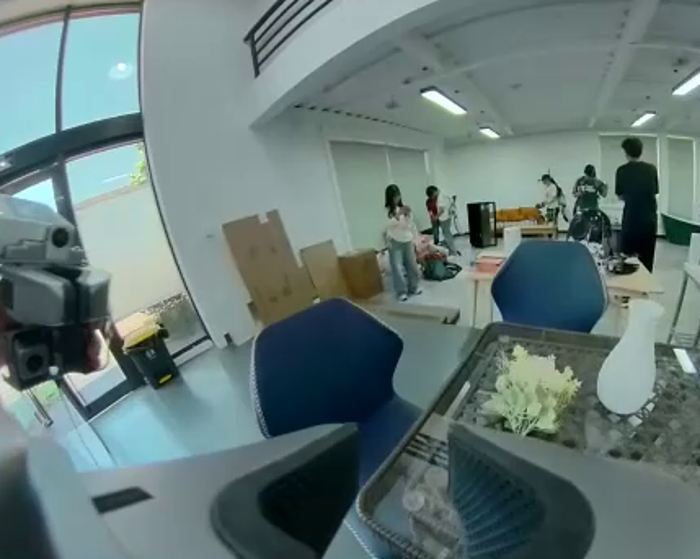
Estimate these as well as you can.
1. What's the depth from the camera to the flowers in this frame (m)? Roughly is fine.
0.3 m.
